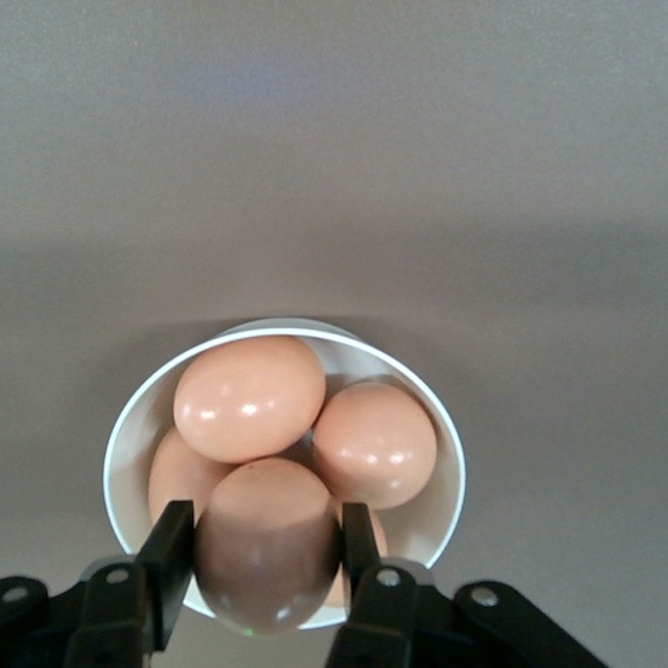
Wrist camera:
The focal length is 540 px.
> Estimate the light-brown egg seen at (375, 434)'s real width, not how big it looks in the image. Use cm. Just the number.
4.0
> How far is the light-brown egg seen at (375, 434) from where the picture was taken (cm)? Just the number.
17.3
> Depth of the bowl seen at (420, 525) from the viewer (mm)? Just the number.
190
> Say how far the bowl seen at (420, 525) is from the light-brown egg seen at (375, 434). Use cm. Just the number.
4.3
